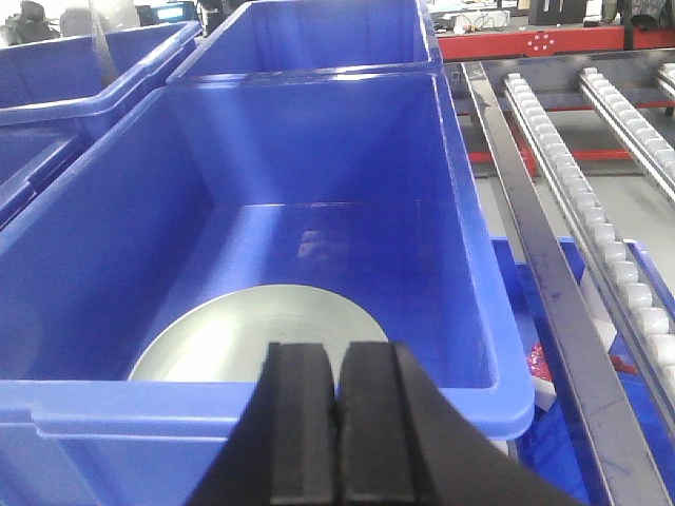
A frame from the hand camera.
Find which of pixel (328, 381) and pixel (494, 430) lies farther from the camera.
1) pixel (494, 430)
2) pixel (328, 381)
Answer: 1
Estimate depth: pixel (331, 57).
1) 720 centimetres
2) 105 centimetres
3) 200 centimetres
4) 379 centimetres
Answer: 2
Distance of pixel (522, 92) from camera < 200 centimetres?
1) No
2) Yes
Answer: 2
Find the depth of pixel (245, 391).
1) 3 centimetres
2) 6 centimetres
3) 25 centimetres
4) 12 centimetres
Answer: 3
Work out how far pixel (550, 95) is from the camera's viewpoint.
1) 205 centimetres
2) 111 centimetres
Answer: 2
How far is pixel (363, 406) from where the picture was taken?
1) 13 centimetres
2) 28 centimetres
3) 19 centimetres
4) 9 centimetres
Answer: 4
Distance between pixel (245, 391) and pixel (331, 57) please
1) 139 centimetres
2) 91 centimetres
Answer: 2
